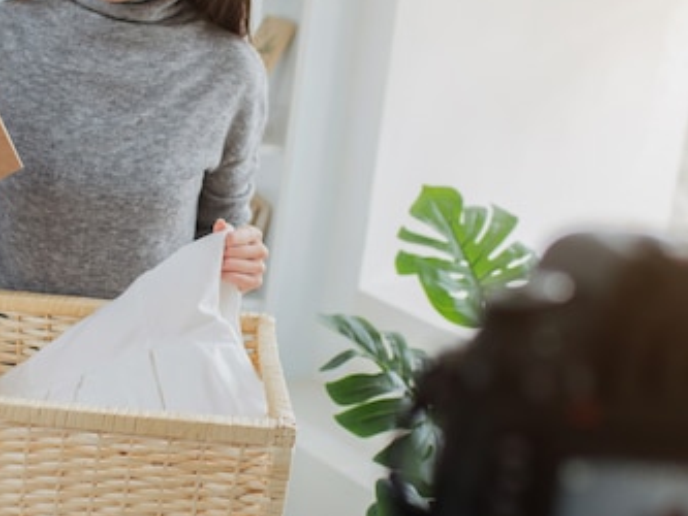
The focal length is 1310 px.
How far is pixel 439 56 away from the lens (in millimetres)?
2583

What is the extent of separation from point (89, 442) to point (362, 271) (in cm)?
175

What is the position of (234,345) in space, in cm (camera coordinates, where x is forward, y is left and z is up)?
(108, 9, -7)

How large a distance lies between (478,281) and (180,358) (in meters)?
0.91

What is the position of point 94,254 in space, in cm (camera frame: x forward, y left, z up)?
(141, 27, 0)

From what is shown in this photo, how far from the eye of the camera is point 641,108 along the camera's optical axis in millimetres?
2822

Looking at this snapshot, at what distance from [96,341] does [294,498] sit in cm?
152

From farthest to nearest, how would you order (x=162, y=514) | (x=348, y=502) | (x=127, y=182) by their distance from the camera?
1. (x=348, y=502)
2. (x=127, y=182)
3. (x=162, y=514)

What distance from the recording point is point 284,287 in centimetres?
275

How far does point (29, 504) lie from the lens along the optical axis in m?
0.95

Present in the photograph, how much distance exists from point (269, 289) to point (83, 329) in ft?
4.84

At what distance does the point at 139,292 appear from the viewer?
3.64 feet

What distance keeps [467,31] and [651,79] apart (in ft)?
1.56

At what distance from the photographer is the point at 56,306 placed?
121 centimetres

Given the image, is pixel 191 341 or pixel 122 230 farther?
pixel 122 230

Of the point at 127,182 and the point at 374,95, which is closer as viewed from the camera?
the point at 127,182

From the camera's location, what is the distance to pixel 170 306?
1.09 metres

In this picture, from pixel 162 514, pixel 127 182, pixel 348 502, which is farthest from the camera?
pixel 348 502

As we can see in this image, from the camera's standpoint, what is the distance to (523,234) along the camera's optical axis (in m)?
2.68

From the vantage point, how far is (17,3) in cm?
140

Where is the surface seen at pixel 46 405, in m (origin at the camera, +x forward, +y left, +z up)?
(0.91, 0.21, -0.10)

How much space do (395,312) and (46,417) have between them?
1.69 metres

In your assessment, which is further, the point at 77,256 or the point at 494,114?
the point at 494,114
